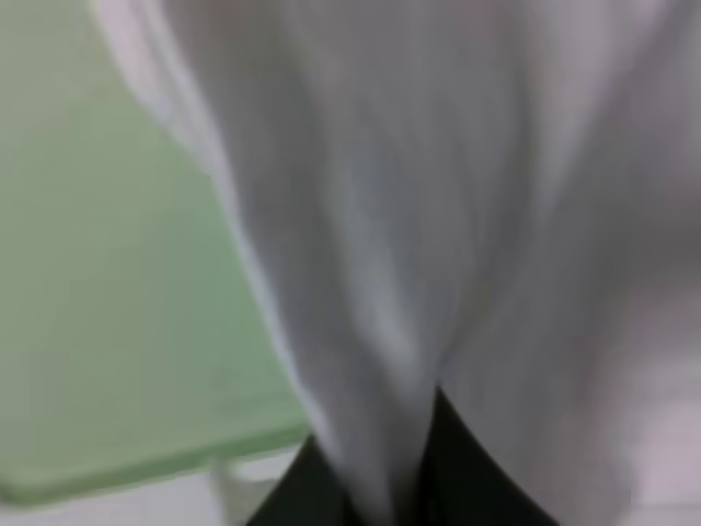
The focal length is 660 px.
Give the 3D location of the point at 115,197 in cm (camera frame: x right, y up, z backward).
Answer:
(-9.7, 2.6, -27.7)

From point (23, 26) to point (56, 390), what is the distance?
0.166 m

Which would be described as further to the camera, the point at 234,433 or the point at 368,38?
the point at 234,433

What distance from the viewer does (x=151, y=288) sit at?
28.9 cm

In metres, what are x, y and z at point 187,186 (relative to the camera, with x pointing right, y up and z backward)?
(-0.065, 0.029, -0.267)

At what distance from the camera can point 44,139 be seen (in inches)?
10.88

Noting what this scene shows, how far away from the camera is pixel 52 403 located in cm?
32.7

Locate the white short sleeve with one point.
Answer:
(438,220)

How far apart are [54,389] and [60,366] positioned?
0.048 feet

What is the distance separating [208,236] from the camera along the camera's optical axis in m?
0.272

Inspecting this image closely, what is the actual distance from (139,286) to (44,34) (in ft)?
0.350

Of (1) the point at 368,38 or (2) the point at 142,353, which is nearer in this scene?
(1) the point at 368,38

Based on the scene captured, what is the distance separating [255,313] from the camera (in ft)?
0.918

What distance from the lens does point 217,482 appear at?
31.9cm

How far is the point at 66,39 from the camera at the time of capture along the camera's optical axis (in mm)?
259

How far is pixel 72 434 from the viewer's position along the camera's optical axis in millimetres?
331

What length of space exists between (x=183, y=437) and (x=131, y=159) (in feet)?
0.431

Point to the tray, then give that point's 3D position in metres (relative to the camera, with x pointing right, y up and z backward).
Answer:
(99, 273), at (-0.110, -0.006, -0.293)

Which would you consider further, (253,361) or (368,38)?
(253,361)
